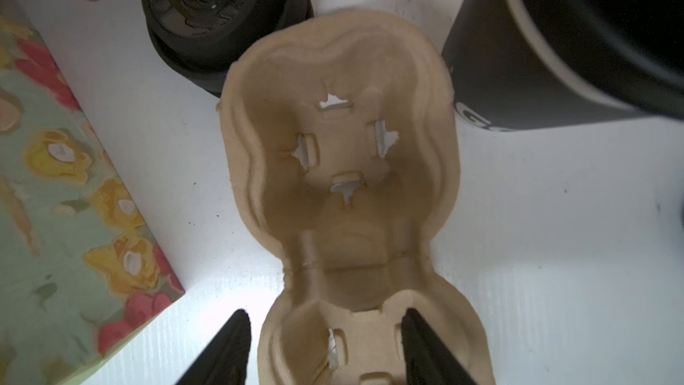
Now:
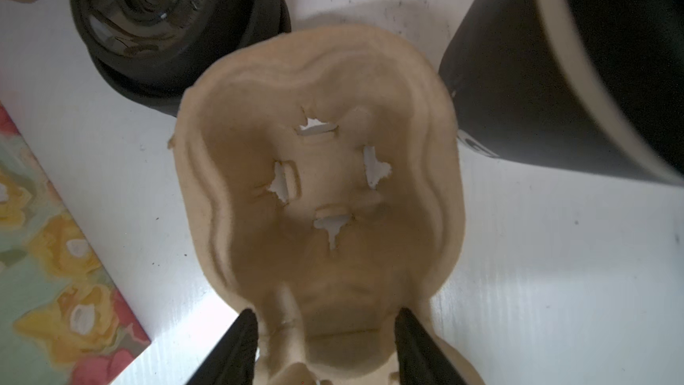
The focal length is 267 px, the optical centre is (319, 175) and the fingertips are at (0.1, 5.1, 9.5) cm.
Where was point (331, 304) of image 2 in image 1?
[346, 246]
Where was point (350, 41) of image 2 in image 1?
[365, 23]
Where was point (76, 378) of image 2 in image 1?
[129, 307]
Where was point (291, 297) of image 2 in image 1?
[311, 243]
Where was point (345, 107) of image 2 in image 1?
[360, 85]
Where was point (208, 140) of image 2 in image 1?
[247, 106]
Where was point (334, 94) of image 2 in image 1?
[351, 71]
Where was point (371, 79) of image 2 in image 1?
[382, 58]
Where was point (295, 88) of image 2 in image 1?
[320, 63]
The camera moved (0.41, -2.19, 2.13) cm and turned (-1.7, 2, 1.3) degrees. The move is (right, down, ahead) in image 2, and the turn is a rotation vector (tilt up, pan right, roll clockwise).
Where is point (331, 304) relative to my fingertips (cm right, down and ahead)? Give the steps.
Same point in image 1: (346, 246)
Lens distortion: small
With the camera's turn undone = (346, 246) rotated by (1.7, -2, -1.3) degrees = (338, 237)
Disparity in y = 237 − 304 = -67 px
Pixels from centre = 237 − 175 = 62 px
Depth = (focal length × move down − pixels from centre × move ahead) ÷ disparity = (267 × (-2.19) − 62 × 2.13) ÷ (-67) = (-584.73 − 132.06) ÷ (-67) = -716.79 ÷ (-67) = 10.7 cm
Right of the camera ≈ 0.5 cm
Down from the camera ≈ 4.8 cm
From the fingertips = (right, down, depth) − fingertips = (0.5, 4.8, 10.7) − (0.1, 5.1, 9.5) = (0.4, -0.3, 1.2) cm
Between the fingers? maybe
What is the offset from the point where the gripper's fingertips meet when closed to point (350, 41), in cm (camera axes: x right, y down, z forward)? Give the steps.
Same point in image 1: (365, 23)
Lens distortion: small, but non-square pixels can throw off triangulation
Estimated depth ≈ 8.9 cm
Right of the camera ≈ 1.0 cm
Down from the camera ≈ -4.1 cm
From the fingertips = (right, down, depth) − fingertips = (1.0, -4.1, 8.9) − (0.1, 5.1, 9.5) = (0.9, -9.2, -0.6) cm
Between the fingers? no
